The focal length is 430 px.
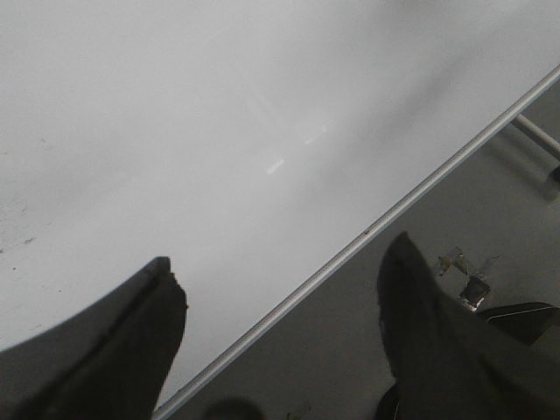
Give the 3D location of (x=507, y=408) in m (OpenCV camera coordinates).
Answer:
(0.029, 0.028, 0.056)

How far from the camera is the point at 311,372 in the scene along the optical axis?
38.82 inches

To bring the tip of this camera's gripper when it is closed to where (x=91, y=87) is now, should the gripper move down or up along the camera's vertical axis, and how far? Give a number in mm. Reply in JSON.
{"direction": "up", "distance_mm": 100}

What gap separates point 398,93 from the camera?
399mm

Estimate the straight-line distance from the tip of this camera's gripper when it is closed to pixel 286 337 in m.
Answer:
0.953

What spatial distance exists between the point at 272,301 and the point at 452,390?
357 mm

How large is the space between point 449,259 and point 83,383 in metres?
1.087

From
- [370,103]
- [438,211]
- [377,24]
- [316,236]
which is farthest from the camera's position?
[438,211]

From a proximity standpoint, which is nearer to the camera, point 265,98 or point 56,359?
point 56,359

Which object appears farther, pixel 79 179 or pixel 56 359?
pixel 79 179

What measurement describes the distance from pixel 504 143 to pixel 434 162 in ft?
2.657

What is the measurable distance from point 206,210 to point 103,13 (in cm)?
15.8

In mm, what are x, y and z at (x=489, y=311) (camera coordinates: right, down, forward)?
(465, 266, 968)

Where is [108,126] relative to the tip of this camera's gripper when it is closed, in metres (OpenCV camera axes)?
(-0.114, -0.077, 0.174)

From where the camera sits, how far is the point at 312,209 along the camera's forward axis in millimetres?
404

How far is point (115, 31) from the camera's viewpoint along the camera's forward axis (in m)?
0.270

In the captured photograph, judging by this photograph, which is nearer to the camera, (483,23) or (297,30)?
(297,30)

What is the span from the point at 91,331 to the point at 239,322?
13.85 inches

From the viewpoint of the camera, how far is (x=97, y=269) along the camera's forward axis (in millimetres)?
327

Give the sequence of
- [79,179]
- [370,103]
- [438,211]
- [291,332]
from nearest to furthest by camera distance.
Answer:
[79,179] < [370,103] < [291,332] < [438,211]

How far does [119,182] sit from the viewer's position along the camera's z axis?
30.9 cm

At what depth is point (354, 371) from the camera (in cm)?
97.9

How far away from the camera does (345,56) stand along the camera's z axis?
357 mm

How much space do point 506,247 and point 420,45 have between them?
0.822m

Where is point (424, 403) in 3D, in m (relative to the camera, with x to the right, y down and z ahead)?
(0.029, 0.042, 0.087)

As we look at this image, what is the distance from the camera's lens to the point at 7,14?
0.239 m

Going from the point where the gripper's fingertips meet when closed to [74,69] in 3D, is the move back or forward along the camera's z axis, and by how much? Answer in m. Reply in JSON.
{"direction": "forward", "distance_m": 0.151}
